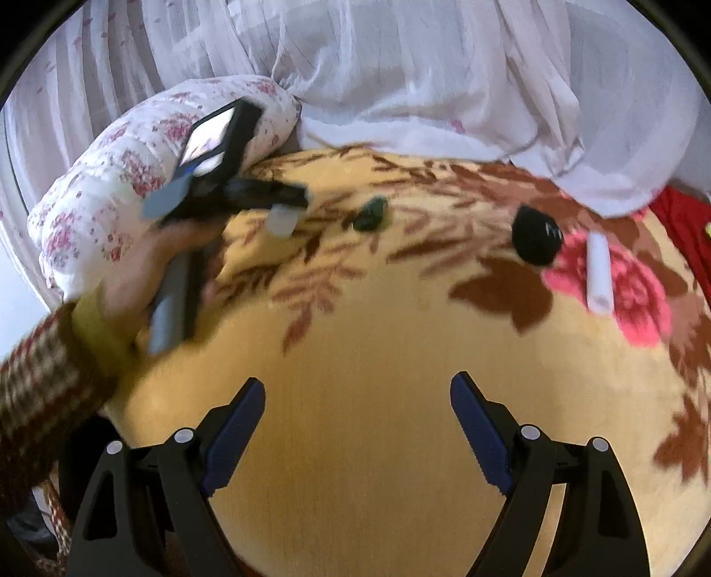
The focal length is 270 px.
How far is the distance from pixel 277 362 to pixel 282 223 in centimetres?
18.4

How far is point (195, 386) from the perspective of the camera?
6.77 inches

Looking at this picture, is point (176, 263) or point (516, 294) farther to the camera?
point (516, 294)

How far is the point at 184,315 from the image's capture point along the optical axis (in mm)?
176

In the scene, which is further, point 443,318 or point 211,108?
point 211,108

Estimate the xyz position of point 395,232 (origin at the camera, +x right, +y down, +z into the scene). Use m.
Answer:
(0.042, -0.085, 0.298)

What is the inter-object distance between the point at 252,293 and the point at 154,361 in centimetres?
12.1

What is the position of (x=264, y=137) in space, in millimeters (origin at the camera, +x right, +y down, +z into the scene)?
(-208, -379, 495)

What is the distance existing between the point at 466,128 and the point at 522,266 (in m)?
0.336

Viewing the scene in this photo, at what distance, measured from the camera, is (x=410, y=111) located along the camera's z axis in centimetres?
43.2

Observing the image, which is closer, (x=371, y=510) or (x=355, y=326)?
(x=371, y=510)

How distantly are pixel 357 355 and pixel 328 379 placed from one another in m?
0.031

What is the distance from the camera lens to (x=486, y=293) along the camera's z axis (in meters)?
0.230

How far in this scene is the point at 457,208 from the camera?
12.73 inches

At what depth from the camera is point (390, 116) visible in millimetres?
459

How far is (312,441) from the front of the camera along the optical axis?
0.136 meters

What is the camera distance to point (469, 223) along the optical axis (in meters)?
0.295

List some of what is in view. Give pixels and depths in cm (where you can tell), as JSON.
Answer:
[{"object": "floral pillow", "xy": [133, 164]}, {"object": "white tube", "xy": [598, 273]}, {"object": "white bottle", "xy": [283, 221], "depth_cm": 29.8}]
